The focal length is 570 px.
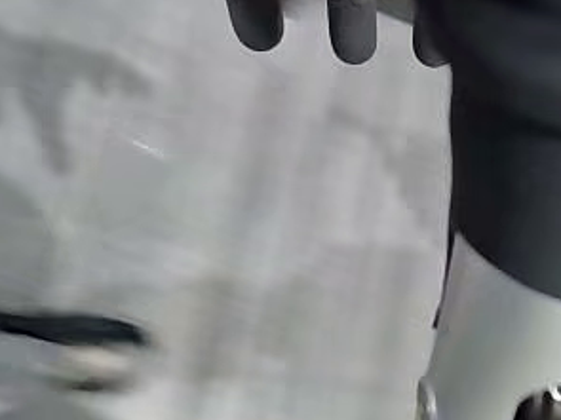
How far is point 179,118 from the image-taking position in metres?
0.656

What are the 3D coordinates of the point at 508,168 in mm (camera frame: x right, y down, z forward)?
(30, -6, 71)

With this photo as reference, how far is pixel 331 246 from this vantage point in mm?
677

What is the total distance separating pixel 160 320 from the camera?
2.094 ft

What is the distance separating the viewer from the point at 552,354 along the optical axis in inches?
3.22

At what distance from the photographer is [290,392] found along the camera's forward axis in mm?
663

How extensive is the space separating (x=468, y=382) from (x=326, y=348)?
59.0cm

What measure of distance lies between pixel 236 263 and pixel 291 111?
18.3 centimetres

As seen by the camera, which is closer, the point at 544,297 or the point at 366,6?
the point at 544,297

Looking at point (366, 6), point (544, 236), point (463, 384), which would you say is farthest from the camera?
point (366, 6)

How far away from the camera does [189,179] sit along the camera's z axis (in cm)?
65.4

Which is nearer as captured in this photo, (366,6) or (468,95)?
(468,95)

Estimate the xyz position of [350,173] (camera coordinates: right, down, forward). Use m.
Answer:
(0.083, -0.043, 0.685)

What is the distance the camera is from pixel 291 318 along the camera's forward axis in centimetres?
66.6

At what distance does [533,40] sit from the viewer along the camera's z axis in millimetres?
58

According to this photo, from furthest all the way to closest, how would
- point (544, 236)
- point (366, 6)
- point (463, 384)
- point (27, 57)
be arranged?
point (27, 57) > point (366, 6) > point (463, 384) > point (544, 236)

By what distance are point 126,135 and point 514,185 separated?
0.606m

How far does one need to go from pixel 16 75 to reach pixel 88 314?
0.241 metres

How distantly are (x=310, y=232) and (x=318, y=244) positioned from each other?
0.016 m

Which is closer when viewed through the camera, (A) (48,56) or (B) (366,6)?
(B) (366,6)

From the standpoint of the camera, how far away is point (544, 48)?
5.7 cm

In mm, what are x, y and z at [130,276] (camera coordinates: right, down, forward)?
(-144, 66, 636)

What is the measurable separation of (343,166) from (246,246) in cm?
14.3
